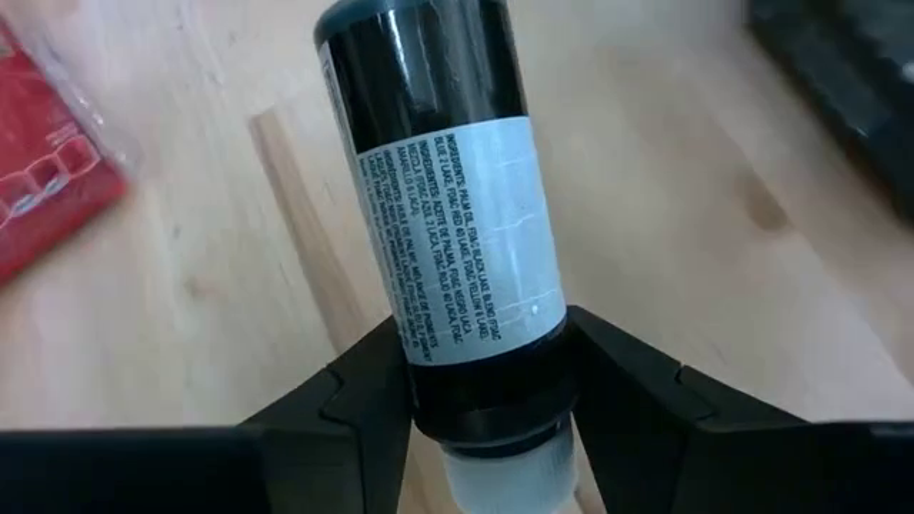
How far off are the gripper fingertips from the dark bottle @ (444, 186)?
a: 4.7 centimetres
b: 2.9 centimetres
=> a
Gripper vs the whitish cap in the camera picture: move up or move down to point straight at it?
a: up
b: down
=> b
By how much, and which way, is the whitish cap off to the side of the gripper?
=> 0.4 centimetres to the left
